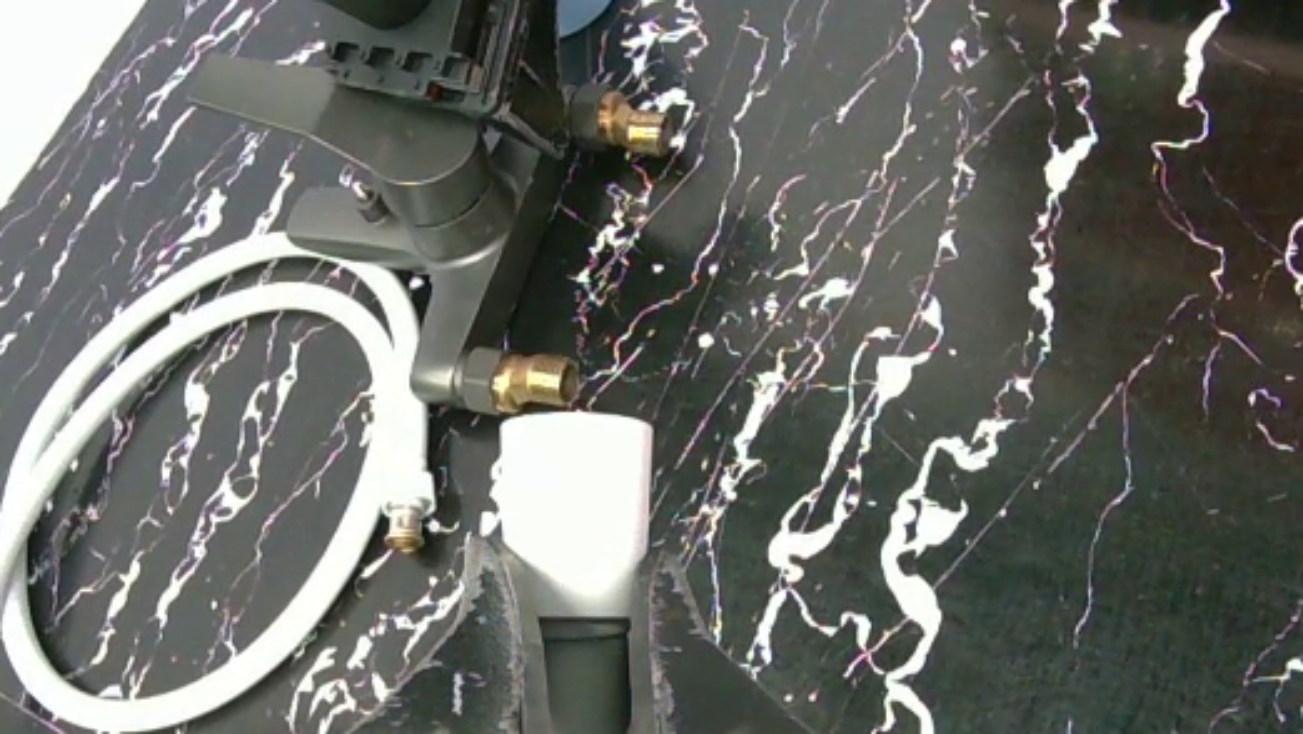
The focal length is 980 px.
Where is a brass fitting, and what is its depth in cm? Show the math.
Position in the image: (540, 380)
Opposite edges: (492, 384), (577, 384)
Apparent size = 577 - 492 = 85 px
Actual size ≈ 3.5 cm
Depth = focal length * actual size / apparent size = 980 * 3.5 / 85 = 40.4 cm
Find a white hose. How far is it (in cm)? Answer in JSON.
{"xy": [395, 480], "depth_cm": 43.0}
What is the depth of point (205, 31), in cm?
71.7
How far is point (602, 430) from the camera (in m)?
0.139
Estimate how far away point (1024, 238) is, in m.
0.370
